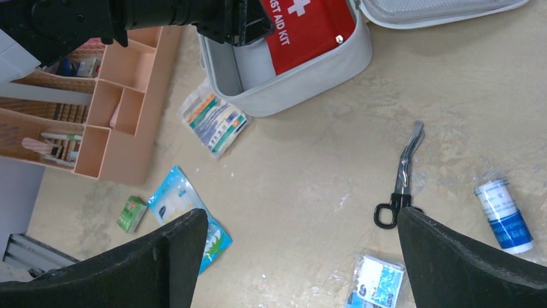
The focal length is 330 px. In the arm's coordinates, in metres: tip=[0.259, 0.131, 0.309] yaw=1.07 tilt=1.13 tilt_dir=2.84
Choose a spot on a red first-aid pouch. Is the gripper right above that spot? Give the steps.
Red first-aid pouch: at (311, 17)
Spot straight below the gripper: (391, 232)
Error right in the picture ≈ -0.094 m
Error up in the picture ≈ 0.313 m
Picture right, in the arm's axes = (cos(yaw), sin(yaw)) = (cos(1.07), sin(1.07)) = (0.480, 0.877)
Picture up, in the arm's axes = (-sin(yaw), cos(yaw)) = (-0.877, 0.480)
Move = error right * picture right + error up * picture up = -0.094 * (0.480, 0.877) + 0.313 * (-0.877, 0.480) = (-0.320, 0.068) m
Goal = tip + move = (0.259, 0.131) + (-0.320, 0.068) = (-0.061, 0.199) m
Length of the move = sqrt((-0.320)^2 + 0.068^2) = 0.327 m
Lined up (within 0.02 m)? 0.327 >= 0.02, so no
